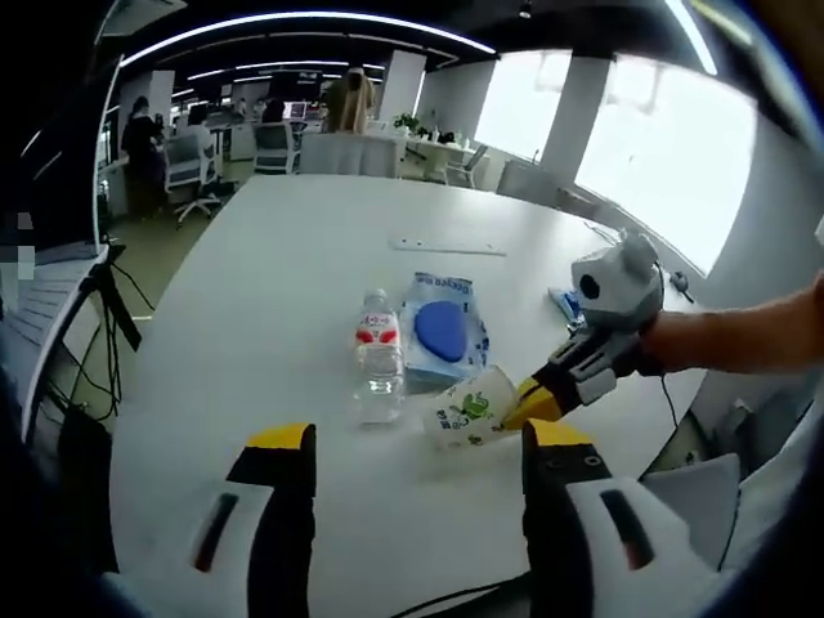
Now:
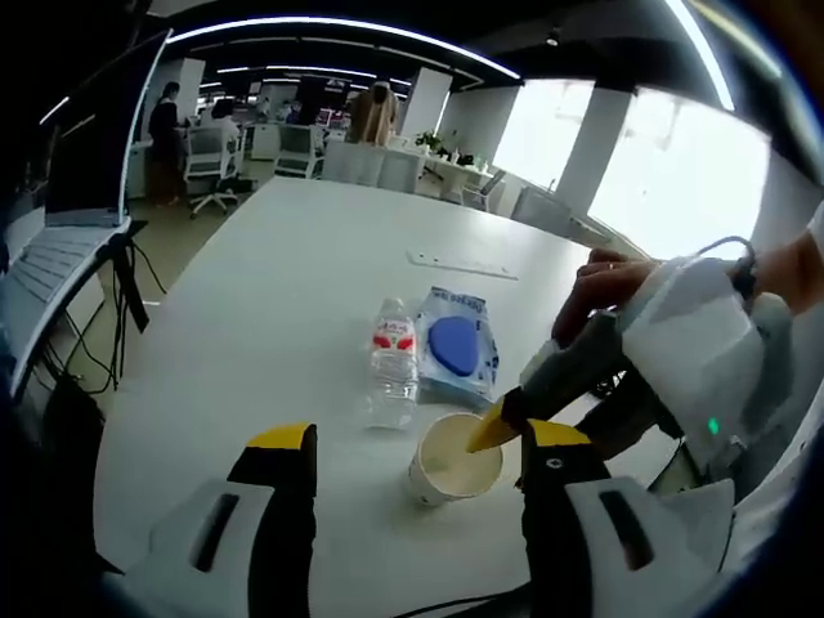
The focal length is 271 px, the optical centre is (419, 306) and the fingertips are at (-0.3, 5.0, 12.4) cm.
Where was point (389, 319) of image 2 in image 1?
[371, 313]
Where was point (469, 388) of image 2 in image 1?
[458, 374]
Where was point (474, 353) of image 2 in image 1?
[462, 337]
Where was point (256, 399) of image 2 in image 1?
[250, 406]
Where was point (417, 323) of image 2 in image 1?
[402, 312]
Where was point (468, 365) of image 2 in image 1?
[456, 350]
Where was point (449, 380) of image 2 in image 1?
[437, 368]
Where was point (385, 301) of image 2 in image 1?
[367, 294]
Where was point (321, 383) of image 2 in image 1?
[310, 383]
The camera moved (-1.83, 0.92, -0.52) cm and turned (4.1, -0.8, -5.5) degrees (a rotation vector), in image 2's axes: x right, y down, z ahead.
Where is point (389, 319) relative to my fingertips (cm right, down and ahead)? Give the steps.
Same point in image 1: (371, 313)
Lens distortion: small
With the camera's turn undone = (371, 313) rotated by (-4.1, 0.8, 5.5) degrees = (373, 328)
Parallax in x = 373 - 389 = -16 px
Pixels from centre = 373 - 419 = -46 px
Depth = (focal length * move right - pixels from centre * move ahead) / parallax = (271 * (-1.83) - (-46) * (-0.52)) / (-16) = (-495.93 - 23.92) / (-16) = -519.85 / (-16) = 32.5 cm
Right of the camera = (x - centre x) * depth / focal length = (389 - 419) * 32.5 / 271 = -3.6 cm
Down from the camera = (y - centre y) * depth / focal length = (319 - 306) * 32.5 / 271 = 1.6 cm
Offset = (right, down, depth) - fingertips = (-3.6, 1.6, 32.5) - (-0.3, 5.0, 12.4) = (-3.3, -3.4, 20.1) cm
Would the fingertips close on that exact spot? no
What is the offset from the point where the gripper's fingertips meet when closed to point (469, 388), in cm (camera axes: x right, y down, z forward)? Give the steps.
Same point in image 1: (458, 374)
Lens distortion: too large to triangulate
Depth: about 32.8 cm
Right of the camera: about 6.3 cm
Down from the camera: about 10.3 cm
Offset = (right, down, depth) - fingertips = (6.3, 10.3, 32.8) - (-0.3, 5.0, 12.4) = (6.6, 5.3, 20.4) cm
Would the fingertips close on that exact spot? no
